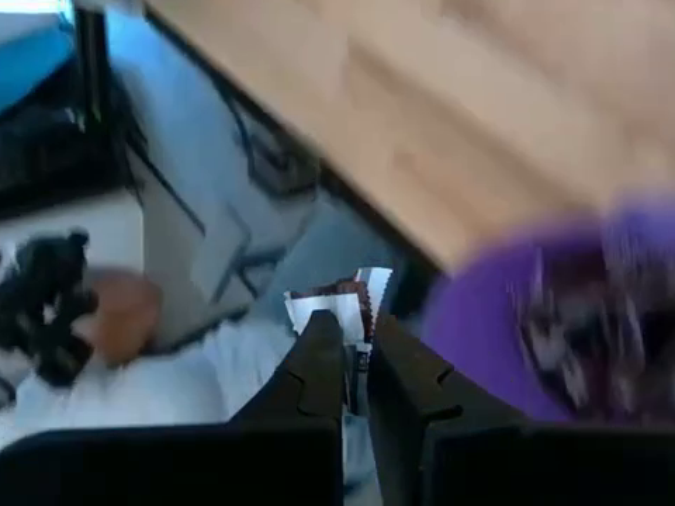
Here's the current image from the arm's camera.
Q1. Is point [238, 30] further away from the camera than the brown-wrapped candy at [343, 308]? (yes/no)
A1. Yes.

